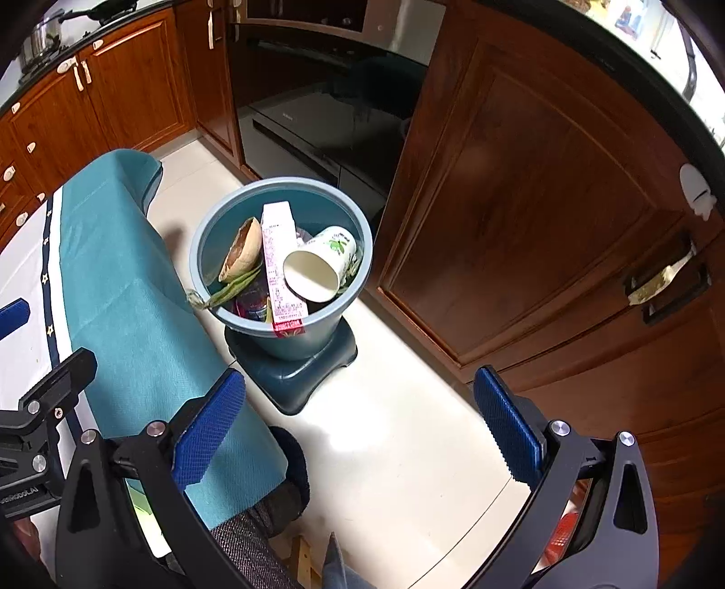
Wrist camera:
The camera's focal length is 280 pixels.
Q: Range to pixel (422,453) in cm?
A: about 60.6 cm
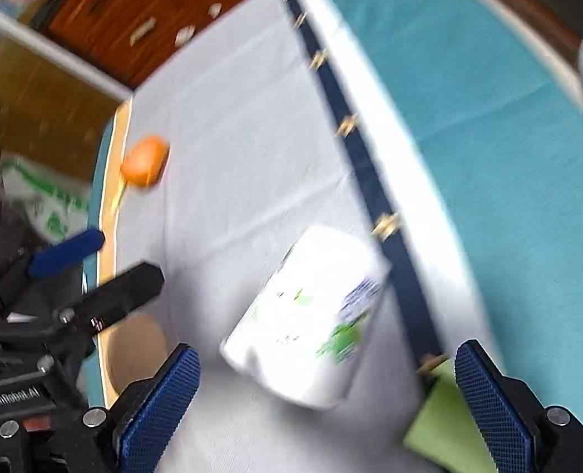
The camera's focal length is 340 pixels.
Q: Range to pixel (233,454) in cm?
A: about 21.8 cm
